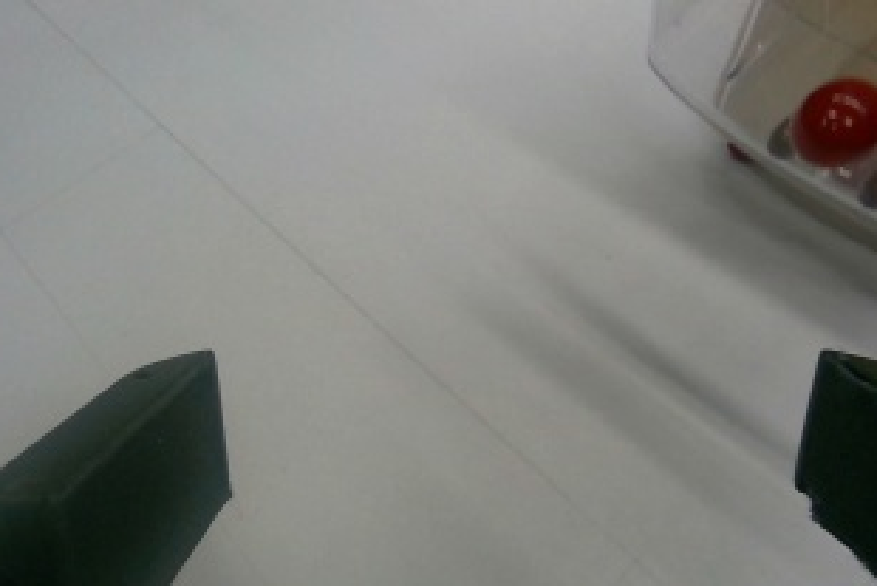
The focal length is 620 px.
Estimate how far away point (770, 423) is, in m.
0.22
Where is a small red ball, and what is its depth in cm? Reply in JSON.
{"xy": [844, 114], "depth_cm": 11.8}
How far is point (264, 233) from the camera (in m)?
0.28
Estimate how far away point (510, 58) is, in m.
0.32
